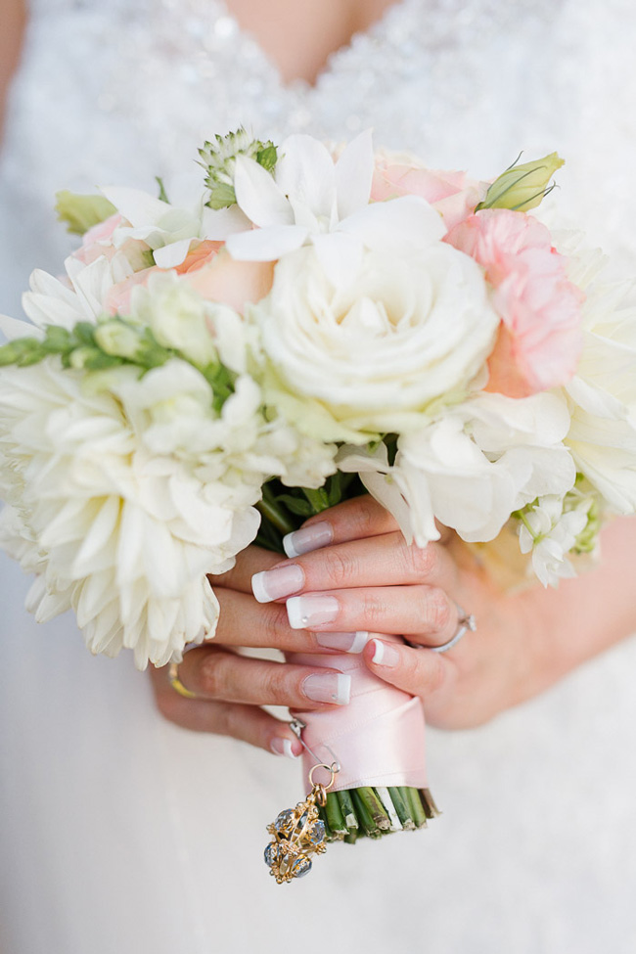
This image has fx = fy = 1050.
the white rose seen at <374, 339>_width: 3 inches.
